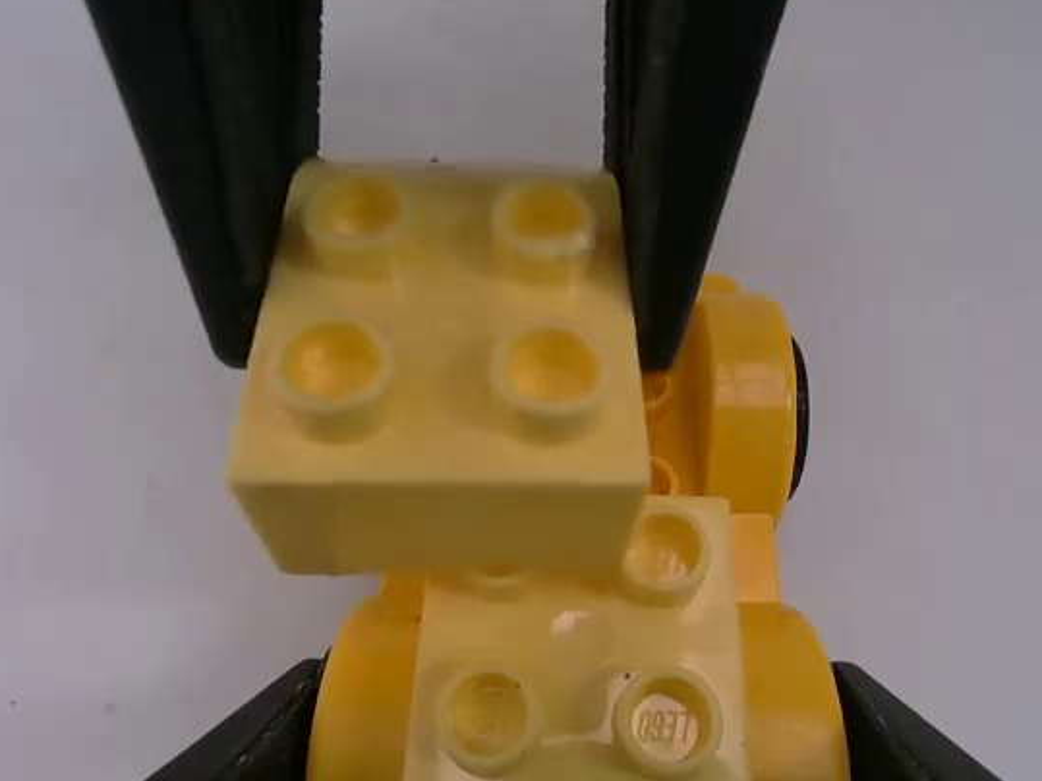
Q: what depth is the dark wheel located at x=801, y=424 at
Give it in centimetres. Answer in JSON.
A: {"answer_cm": 10.3}
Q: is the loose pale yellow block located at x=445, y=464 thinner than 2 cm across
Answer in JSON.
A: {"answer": false}
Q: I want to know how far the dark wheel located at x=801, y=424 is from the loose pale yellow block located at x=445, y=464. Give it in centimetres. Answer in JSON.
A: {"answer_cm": 6.1}
